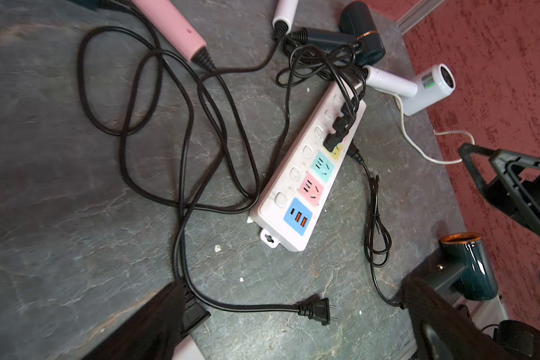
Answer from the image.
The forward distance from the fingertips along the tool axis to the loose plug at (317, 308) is 12 cm.
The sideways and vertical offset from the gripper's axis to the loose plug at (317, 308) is 3 cm to the right and 20 cm down.
